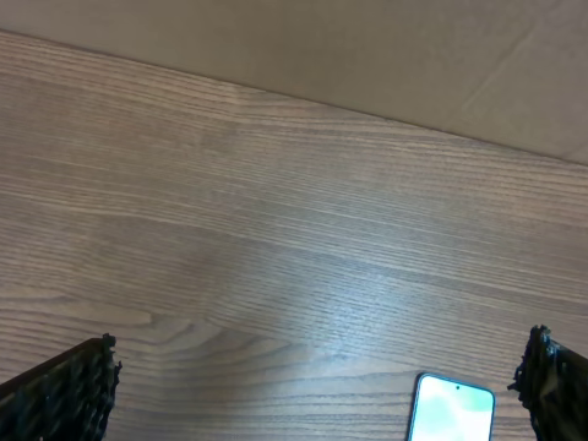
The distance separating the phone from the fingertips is 33.9 centimeters.
